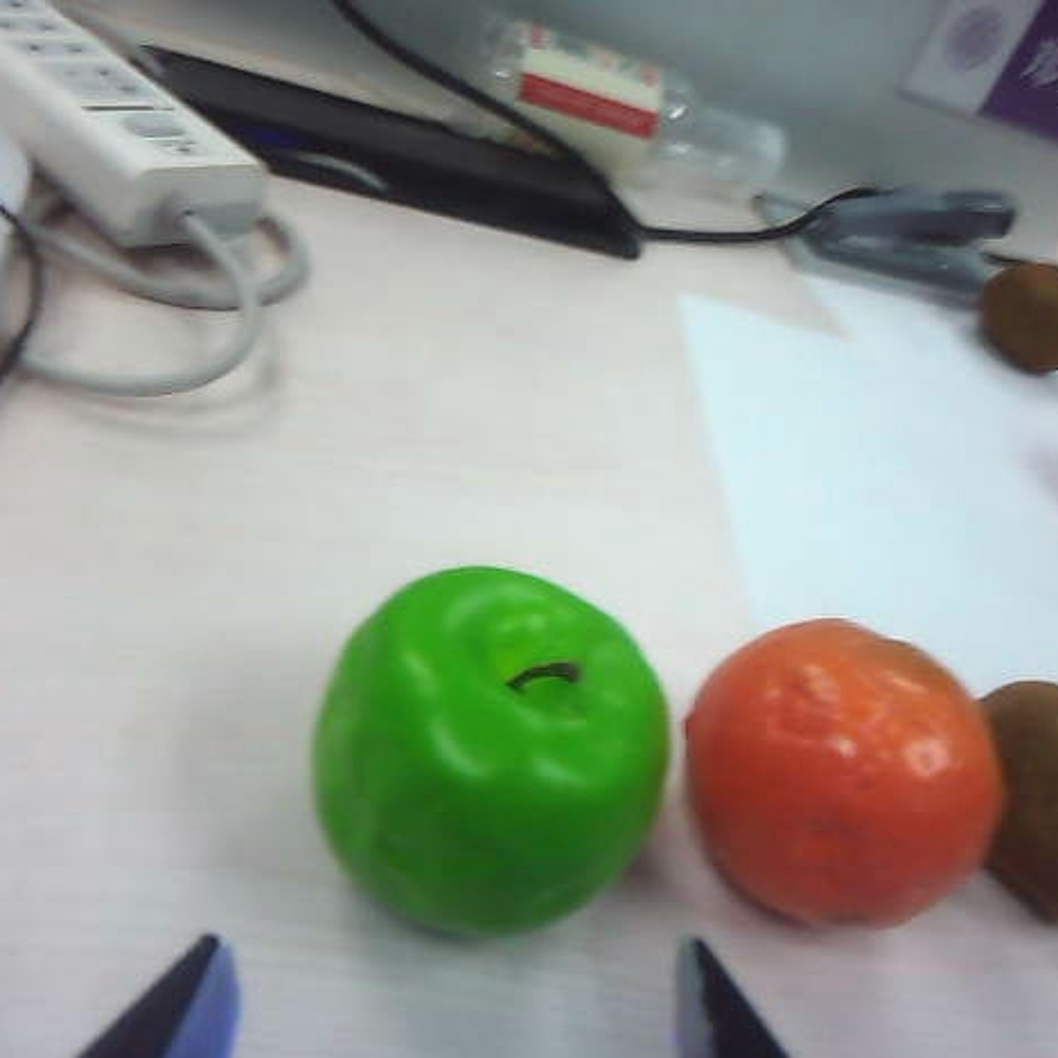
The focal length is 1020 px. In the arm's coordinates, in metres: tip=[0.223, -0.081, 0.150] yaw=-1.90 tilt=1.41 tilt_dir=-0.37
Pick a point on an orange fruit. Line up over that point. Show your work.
Orange fruit: pixel (844, 783)
Where the gripper would land: below the image
Error right in the image ≈ 0.098 m
Error up in the image ≈ 0.097 m
Image right, in the arm's axes = (cos(yaw), sin(yaw)) = (cos(-1.90), sin(-1.90)) = (-0.323, -0.946)
Image up, in the arm's axes = (-sin(yaw), cos(yaw)) = (0.946, -0.323)
Move = error right · image right + error up · image up = 0.098 · (-0.323, -0.946) + 0.097 · (0.946, -0.323) = (0.060, -0.124) m
Target = tip + move = (0.223, -0.081) + (0.060, -0.124) = (0.283, -0.205) m
Distance to move = √(0.060² + (-0.124)²) = 0.138 m
Lined up before the move (within 0.02 m)? 0.138 ≥ 0.02, so no
